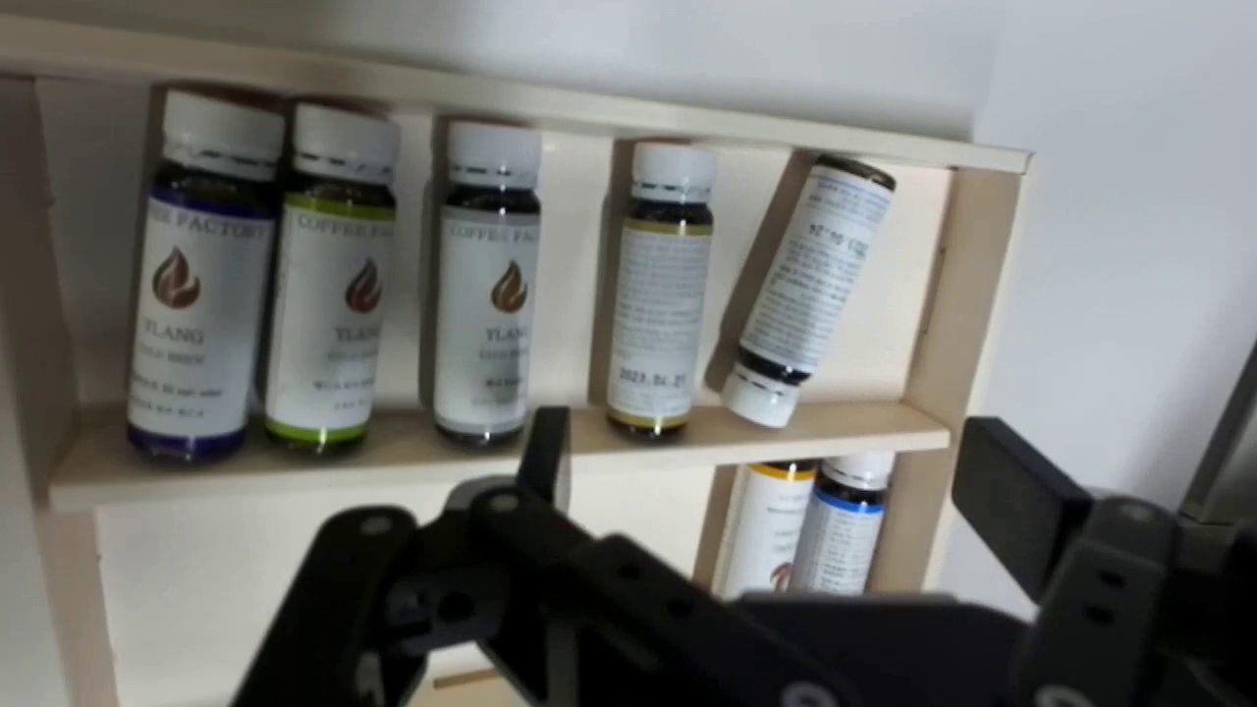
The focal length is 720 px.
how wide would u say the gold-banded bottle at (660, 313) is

2.4 centimeters

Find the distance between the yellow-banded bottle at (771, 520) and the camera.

22.1 centimeters

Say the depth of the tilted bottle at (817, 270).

20.2 centimeters

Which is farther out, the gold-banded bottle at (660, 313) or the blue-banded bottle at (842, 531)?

The blue-banded bottle

